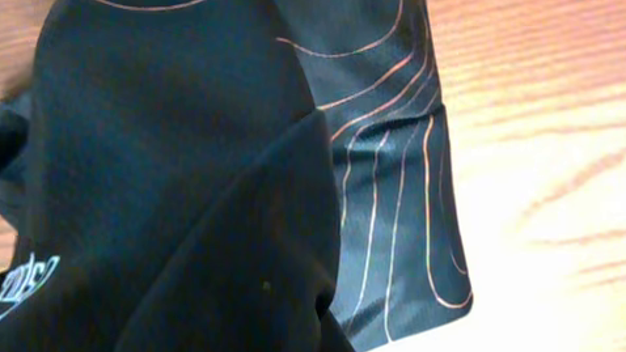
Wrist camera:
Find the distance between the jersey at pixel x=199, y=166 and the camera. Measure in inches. In this image, the depth of the jersey at pixel x=199, y=166 is roughly 4.5 inches.
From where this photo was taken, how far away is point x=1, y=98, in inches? Looking through the camera, point x=1, y=98 is about 7.3 inches away.
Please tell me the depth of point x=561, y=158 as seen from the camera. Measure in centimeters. The z-distance from the camera to point x=561, y=158 is 22.7 centimeters.
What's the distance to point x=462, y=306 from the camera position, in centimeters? From the viewpoint of this photo, point x=462, y=306 is 24.8 centimeters away.
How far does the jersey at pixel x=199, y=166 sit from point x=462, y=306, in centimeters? The estimated distance from the jersey at pixel x=199, y=166 to point x=462, y=306 is 19.4 centimeters.
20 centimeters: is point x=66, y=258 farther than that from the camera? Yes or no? No
